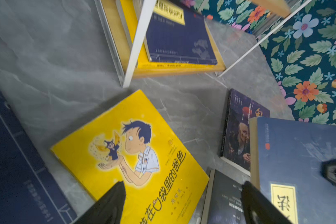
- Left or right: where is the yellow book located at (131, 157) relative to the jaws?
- Left for the yellow book located at (131, 157).
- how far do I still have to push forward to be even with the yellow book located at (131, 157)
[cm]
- 10.1cm ahead.
